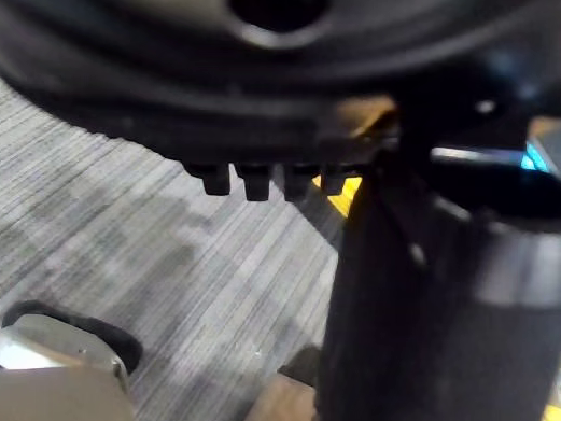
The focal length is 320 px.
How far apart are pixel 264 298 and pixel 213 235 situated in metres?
0.180

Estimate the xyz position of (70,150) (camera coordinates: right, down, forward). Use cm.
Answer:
(-37.4, -10.7, 57.5)

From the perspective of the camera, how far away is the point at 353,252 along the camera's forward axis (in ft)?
0.207

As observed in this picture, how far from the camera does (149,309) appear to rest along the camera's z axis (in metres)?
0.587

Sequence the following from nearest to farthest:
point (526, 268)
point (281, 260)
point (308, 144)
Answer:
point (526, 268)
point (308, 144)
point (281, 260)

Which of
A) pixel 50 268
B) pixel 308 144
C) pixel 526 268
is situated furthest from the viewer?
pixel 50 268

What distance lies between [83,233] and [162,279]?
15.7cm

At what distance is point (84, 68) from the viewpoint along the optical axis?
0.051 m

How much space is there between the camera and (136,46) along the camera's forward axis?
0.160 ft

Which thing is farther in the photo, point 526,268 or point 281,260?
point 281,260

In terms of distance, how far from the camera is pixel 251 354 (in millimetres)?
668

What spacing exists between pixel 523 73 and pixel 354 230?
0.038m

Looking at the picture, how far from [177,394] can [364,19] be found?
26.77 inches

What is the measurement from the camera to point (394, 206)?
0.179 ft

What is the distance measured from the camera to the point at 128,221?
1.960 ft

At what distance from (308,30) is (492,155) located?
38 mm

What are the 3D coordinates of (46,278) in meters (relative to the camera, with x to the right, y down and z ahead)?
(-0.381, 0.111, 0.526)

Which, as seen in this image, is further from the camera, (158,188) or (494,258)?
(158,188)

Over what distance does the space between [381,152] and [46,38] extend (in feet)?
0.192

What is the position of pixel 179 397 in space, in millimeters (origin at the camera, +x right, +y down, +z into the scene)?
(-185, 343, 586)

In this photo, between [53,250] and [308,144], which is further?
[53,250]

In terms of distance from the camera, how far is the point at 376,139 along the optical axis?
0.206ft

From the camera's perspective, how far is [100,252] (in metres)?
0.568
